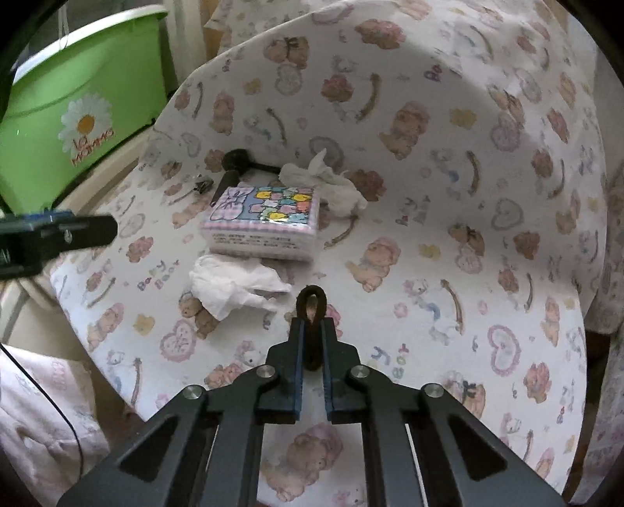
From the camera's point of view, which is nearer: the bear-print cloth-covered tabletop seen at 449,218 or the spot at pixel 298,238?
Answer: The spot at pixel 298,238
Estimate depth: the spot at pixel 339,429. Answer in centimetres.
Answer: Roughly 9.8 cm
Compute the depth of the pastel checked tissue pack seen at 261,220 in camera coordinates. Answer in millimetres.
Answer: Roughly 142 mm
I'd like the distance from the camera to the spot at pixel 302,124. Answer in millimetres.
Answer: Roughly 179 mm
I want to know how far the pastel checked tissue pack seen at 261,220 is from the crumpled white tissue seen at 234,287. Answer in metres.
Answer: Roughly 0.043 m
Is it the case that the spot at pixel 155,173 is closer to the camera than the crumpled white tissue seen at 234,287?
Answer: No
